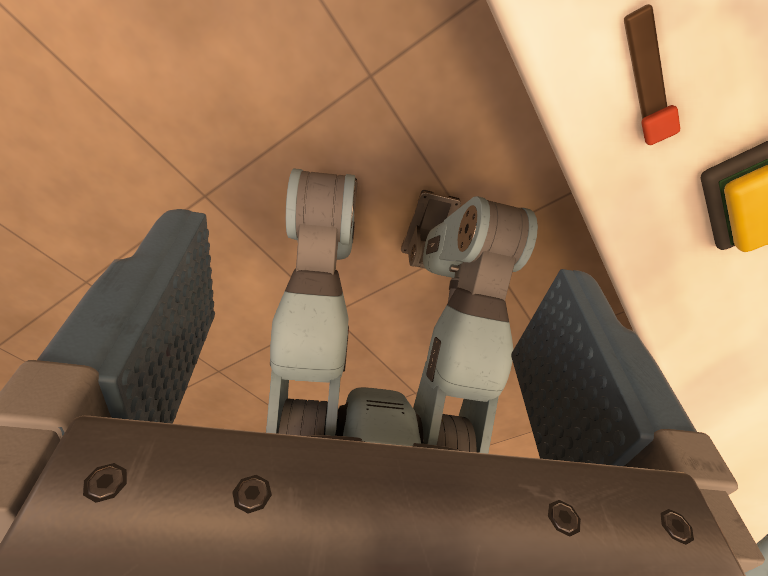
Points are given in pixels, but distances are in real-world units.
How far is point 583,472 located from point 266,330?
1725mm

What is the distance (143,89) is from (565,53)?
1115 mm

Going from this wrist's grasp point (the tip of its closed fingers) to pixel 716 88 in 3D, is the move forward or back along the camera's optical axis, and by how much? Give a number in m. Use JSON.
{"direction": "forward", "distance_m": 0.254}

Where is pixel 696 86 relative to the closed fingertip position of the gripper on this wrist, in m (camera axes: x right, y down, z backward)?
(0.268, -0.173, -0.252)

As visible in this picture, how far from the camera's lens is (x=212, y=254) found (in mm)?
1477

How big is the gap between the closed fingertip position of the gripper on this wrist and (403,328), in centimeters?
159.6

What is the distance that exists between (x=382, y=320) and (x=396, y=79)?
33.79 inches

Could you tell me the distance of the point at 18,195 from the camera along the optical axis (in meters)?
1.327

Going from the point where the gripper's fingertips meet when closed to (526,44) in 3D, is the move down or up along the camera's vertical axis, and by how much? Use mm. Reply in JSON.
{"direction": "up", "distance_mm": 197}

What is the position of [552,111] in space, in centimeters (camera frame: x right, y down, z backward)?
(14.9, -15.6, -39.8)

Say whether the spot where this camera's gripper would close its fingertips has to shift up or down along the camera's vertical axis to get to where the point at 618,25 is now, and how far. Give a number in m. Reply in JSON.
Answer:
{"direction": "up", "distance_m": 0.207}

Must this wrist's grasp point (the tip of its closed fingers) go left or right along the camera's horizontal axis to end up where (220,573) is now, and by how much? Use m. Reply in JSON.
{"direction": "left", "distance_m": 0.017}

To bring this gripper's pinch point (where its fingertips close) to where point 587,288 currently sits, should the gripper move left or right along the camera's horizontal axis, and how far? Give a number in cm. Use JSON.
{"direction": "right", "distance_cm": 5.5}

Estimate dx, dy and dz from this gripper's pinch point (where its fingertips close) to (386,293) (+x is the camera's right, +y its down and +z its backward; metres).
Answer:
(0.010, 0.018, -1.466)

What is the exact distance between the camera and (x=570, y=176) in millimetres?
447

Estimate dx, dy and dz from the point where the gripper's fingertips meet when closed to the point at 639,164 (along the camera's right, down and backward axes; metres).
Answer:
(0.246, -0.120, -0.300)

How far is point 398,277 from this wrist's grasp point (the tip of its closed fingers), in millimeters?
1418

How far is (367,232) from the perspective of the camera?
4.668ft

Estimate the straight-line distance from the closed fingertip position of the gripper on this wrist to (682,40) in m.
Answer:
0.387

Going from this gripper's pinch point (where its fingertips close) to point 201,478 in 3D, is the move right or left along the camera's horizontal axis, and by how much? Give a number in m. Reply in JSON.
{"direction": "left", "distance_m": 0.022}
